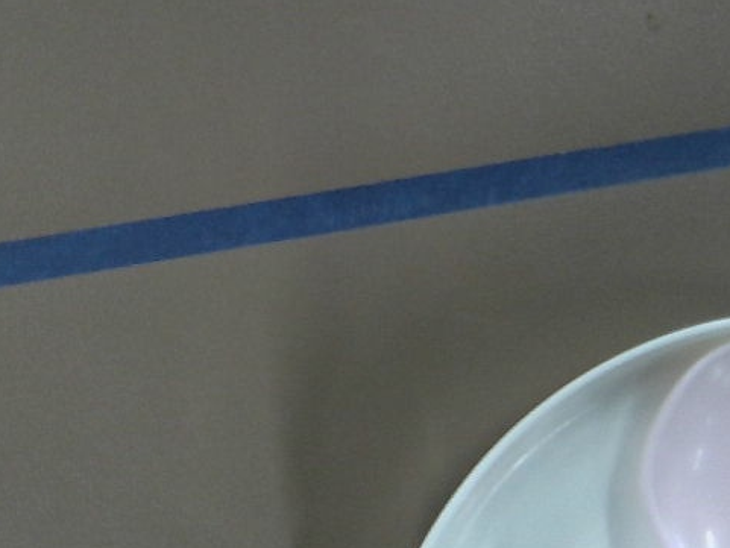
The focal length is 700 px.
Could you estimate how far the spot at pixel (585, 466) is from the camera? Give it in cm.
16.3 centimeters
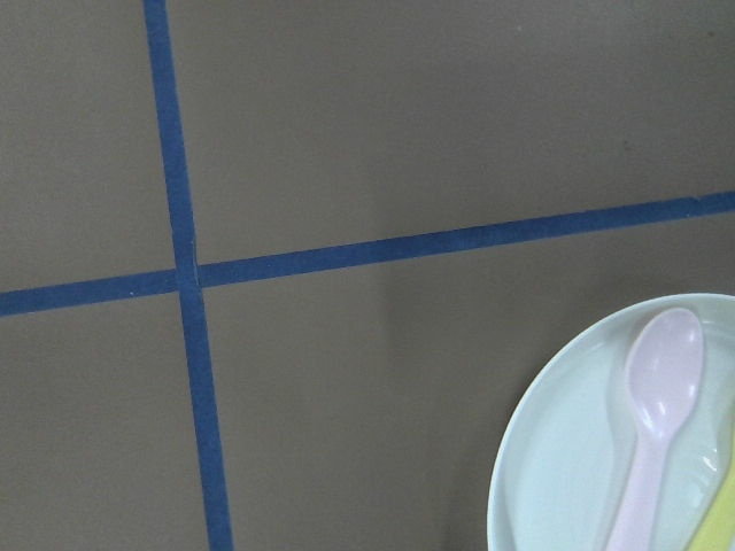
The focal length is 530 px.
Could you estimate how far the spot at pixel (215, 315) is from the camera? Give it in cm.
23.6 centimeters
